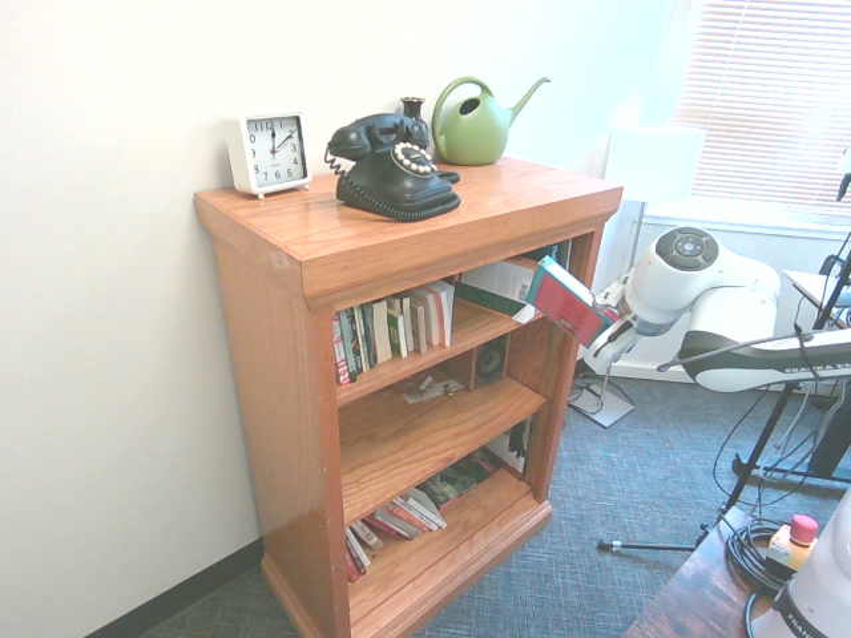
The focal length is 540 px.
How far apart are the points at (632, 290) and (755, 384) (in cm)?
19.4
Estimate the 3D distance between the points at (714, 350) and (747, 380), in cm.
5.2
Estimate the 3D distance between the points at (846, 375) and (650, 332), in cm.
24.0
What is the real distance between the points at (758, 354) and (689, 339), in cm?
7.8
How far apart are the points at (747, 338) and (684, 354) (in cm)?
7.2
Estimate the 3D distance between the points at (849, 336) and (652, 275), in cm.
20.9
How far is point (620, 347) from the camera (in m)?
0.788
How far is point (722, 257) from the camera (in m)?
0.645
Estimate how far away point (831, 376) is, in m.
0.583
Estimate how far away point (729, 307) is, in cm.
65.0
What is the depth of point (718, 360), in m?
0.628
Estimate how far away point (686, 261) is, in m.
0.644
